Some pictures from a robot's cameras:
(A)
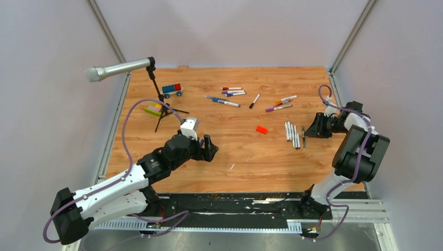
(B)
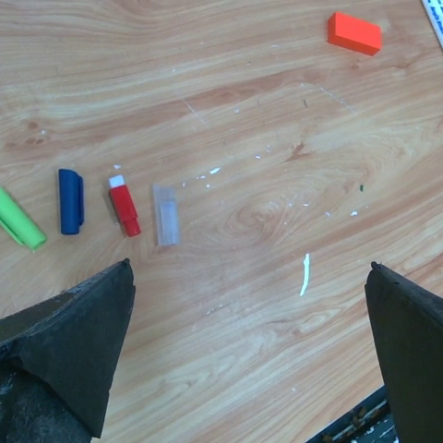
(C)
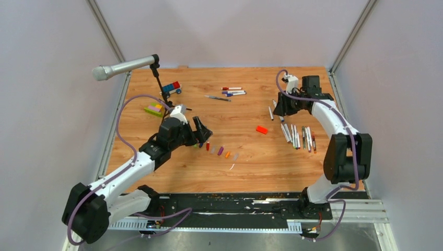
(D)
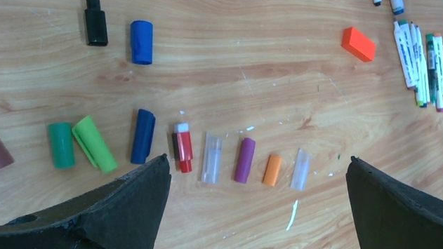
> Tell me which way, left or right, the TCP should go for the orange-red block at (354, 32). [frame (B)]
right
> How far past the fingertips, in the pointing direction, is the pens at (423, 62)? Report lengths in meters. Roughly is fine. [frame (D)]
0.31 m
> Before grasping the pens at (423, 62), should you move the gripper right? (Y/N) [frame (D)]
Y
